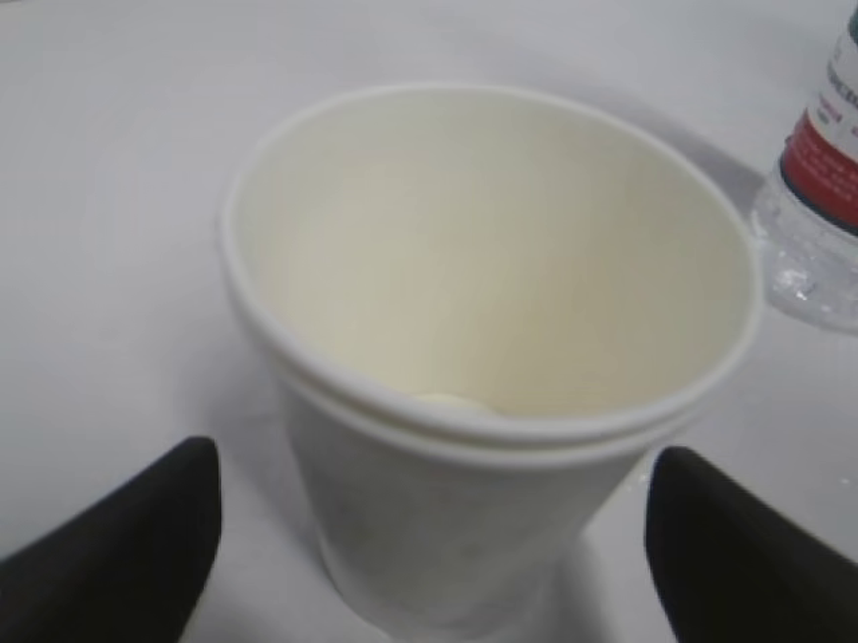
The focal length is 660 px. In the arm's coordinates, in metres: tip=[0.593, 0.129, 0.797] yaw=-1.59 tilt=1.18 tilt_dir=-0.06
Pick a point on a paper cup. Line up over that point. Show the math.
Paper cup: at (489, 363)
Where the gripper would land: (425, 545)
Offset right in the picture ≈ 0.011 m
Offset up in the picture ≈ 0.031 m
Picture right, in the arm's axes = (cos(yaw), sin(yaw)) = (cos(-1.59), sin(-1.59)) = (-0.019, -1.000)
Picture up, in the arm's axes = (-sin(yaw), cos(yaw)) = (1.000, -0.019)
Move = offset right × picture right + offset up × picture up = 0.011 × (-0.019, -1.000) + 0.031 × (1.000, -0.019) = (0.031, -0.012) m
Goal = tip + move = (0.593, 0.129) + (0.031, -0.012) = (0.624, 0.117) m
Distance to move = √(0.031² + (-0.012)²) = 0.033 m
Lined up to begin with (within 0.02 m)? 0.033 ≥ 0.02, so no
